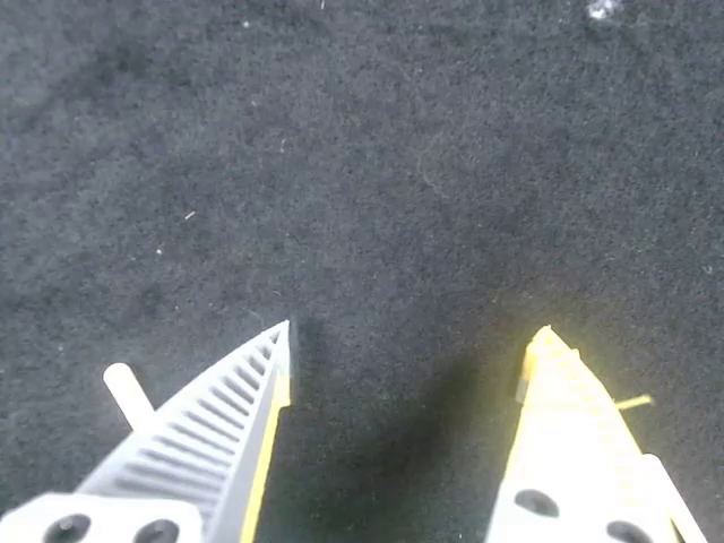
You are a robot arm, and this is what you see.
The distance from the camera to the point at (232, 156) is 131 millimeters.
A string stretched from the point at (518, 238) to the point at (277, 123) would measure 76 millimeters.
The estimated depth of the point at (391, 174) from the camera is 140 millimeters.
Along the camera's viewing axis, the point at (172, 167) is 128 millimeters out.
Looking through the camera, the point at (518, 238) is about 151 millimeters away.
